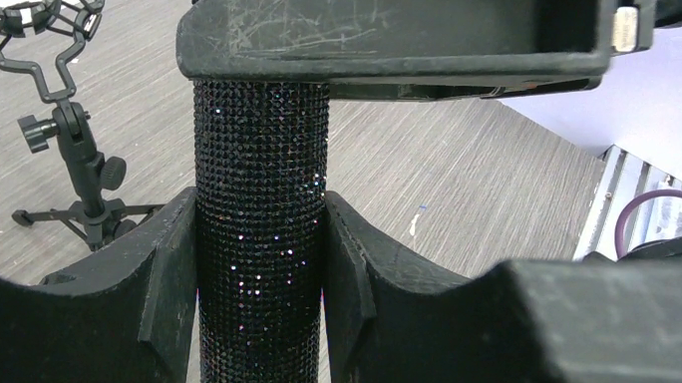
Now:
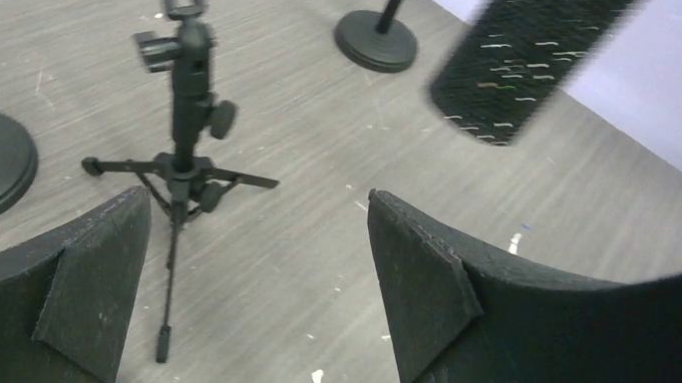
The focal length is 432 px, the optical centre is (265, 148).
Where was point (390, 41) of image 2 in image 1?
hidden
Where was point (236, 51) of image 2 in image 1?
[152, 84]
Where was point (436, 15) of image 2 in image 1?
hidden
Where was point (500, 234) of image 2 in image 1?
[401, 218]
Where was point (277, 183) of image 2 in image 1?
hidden
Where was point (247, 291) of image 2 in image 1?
hidden
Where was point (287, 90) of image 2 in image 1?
hidden
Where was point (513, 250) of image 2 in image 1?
[413, 232]
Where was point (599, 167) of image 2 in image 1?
[487, 141]
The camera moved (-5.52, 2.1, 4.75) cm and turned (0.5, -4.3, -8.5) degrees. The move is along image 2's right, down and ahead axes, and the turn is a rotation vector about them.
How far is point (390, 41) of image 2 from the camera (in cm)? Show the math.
Same point in image 1: hidden, so can't triangulate
Depth by eye ≈ 54.1 cm
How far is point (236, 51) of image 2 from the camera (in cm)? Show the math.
Same point in image 1: (152, 84)
Lens distortion: small
With the camera's turn undone = (152, 84) rotated by (-0.5, 4.3, 8.5) degrees = (196, 75)
Parallax in x = 196 − 236 = -40 px
Pixels from centre = 196 − 265 = -69 px
Depth = (focal length × move right − pixels from centre × move ahead) ÷ parallax = (432 × (-5.52) − (-69) × 4.75) ÷ (-40) = (-2384.64 − (-327.75)) ÷ (-40) = -2056.89 ÷ (-40) = 51.4 cm
